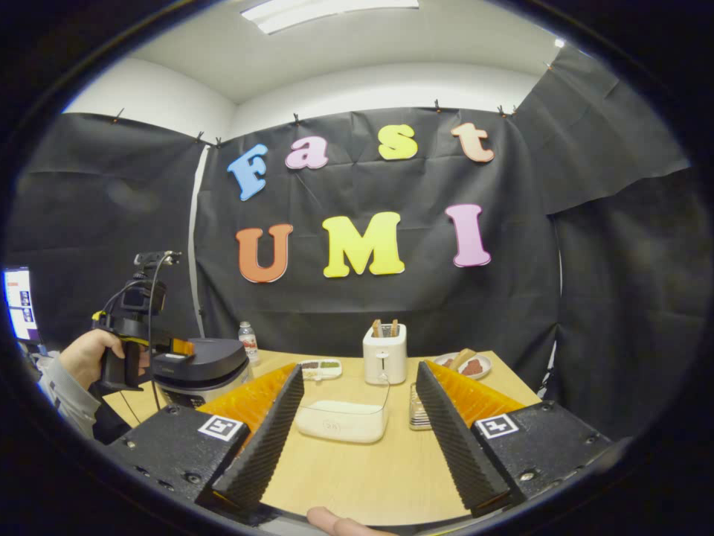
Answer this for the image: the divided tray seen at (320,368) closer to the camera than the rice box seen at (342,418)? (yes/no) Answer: no
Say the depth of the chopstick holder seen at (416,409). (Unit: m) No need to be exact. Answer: 0.40 metres
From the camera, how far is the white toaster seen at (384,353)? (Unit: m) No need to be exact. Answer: 0.63 metres
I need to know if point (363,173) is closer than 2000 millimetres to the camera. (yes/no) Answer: yes
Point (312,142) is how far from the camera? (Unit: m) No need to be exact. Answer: 1.11 metres
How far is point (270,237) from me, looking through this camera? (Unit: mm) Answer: 1092 millimetres
